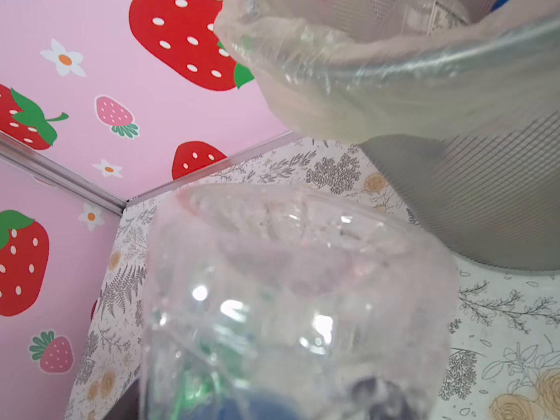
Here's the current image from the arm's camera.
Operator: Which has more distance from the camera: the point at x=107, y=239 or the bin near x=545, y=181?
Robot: The point at x=107, y=239 is the farther one.
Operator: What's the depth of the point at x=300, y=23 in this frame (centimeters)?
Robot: Close to 15.5 centimeters.
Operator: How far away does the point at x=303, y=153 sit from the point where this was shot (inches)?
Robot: That's 21.1 inches.
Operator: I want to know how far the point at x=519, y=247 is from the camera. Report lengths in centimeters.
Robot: That's 26.4 centimeters.
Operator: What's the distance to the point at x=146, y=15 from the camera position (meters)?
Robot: Somewhere near 0.439 meters.
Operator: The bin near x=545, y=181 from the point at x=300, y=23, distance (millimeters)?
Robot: 147 millimeters or so.
